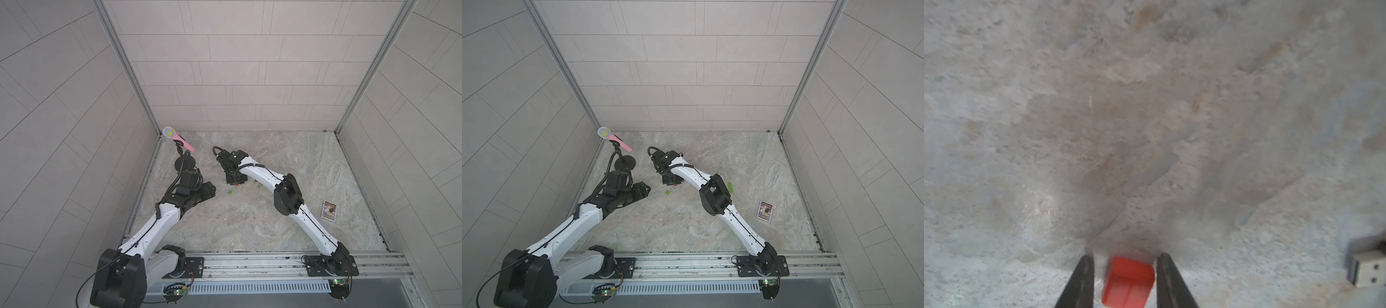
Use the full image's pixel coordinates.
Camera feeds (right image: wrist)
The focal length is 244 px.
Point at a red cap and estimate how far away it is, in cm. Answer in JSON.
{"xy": [1128, 284], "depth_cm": 9.0}
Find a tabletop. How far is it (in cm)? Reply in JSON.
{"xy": [1127, 46], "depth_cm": 7.4}
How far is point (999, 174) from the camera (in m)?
0.085
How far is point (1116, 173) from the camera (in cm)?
8.6
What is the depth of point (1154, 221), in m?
0.092
